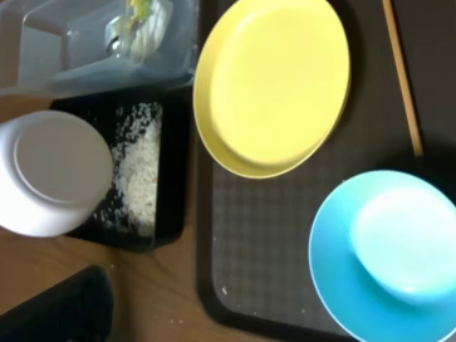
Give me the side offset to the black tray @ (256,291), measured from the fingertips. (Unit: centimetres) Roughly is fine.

Just about 3 cm to the left.

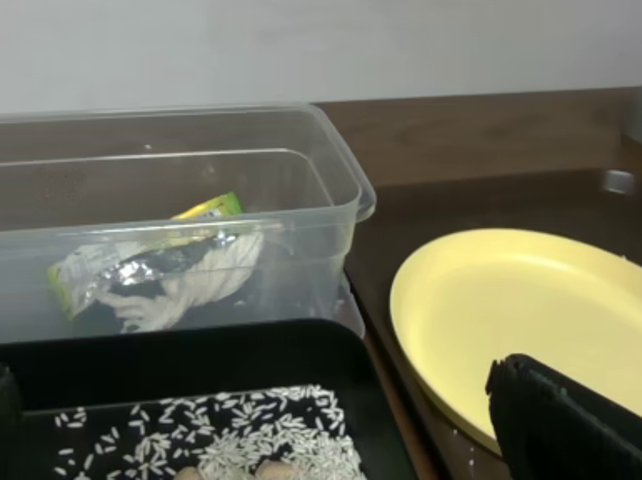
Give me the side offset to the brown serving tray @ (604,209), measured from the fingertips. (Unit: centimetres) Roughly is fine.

Just about 28 cm to the right.

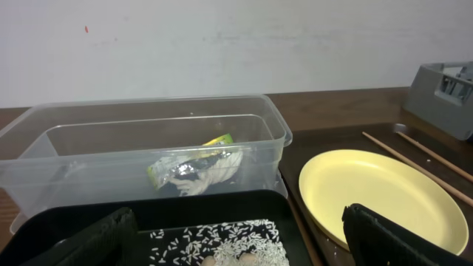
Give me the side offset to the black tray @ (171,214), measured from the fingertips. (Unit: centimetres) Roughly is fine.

Just about 7 cm to the left.

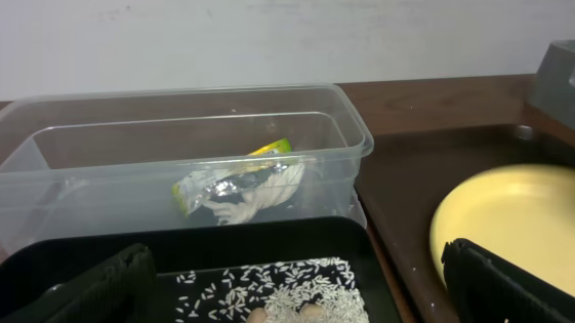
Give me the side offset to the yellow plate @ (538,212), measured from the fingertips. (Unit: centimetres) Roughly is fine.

Just about 24 cm to the right.

